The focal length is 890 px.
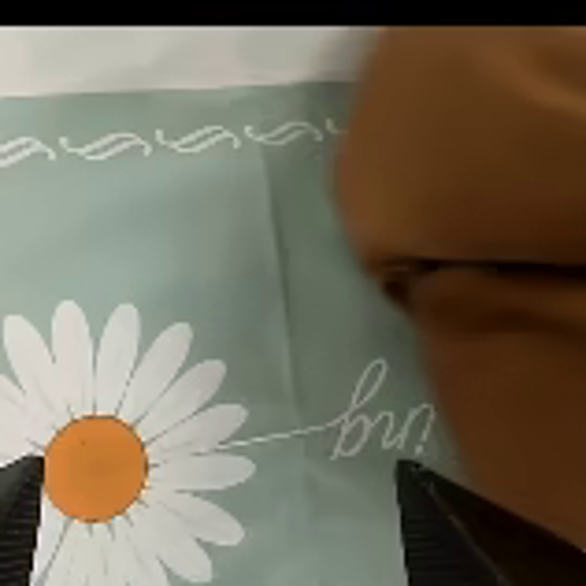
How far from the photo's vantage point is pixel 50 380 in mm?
303

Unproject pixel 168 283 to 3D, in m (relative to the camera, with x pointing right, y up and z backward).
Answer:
(-0.045, 0.003, -0.324)

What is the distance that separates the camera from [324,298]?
34.9cm

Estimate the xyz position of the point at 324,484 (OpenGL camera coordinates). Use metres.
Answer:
(0.012, -0.074, -0.345)

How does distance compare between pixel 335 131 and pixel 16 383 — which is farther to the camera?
pixel 335 131

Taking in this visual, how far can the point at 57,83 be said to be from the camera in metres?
0.310

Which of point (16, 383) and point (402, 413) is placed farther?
point (402, 413)

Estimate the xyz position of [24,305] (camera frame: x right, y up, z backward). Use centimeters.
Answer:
(-9.2, -0.4, -30.1)

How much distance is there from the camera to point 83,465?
1.003 ft

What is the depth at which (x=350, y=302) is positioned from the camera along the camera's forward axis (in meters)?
0.354

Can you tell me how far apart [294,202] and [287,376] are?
67 millimetres

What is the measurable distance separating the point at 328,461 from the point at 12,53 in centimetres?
18.9

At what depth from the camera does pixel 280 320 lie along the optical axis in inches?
13.43

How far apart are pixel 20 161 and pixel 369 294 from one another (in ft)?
0.468

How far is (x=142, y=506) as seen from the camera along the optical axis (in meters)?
0.314

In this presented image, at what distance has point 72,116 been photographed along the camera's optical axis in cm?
31.2

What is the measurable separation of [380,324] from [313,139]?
77 mm

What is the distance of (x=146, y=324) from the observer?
319 millimetres

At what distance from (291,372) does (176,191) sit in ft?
0.267

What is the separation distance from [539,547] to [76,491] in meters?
0.237

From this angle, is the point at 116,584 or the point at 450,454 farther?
the point at 450,454
